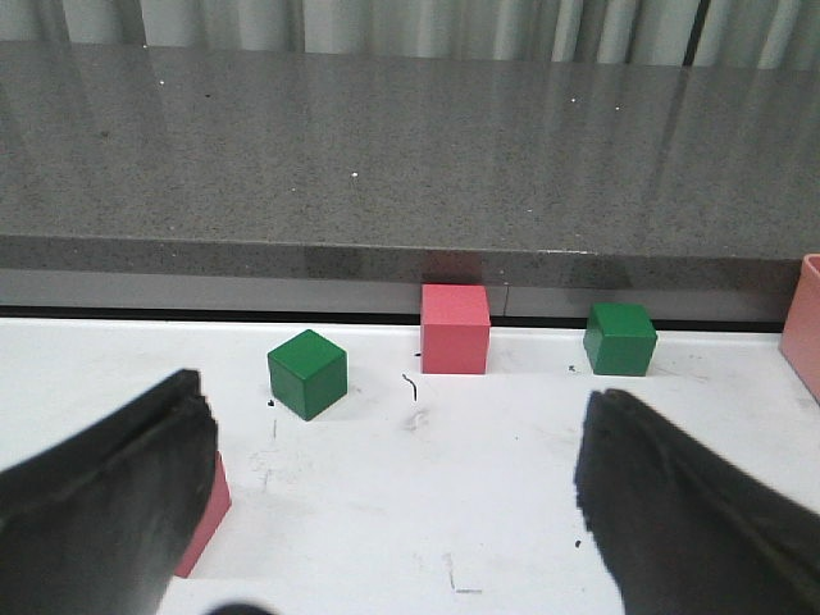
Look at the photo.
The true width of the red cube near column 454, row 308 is 58 mm.
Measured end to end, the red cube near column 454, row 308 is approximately 82 mm.
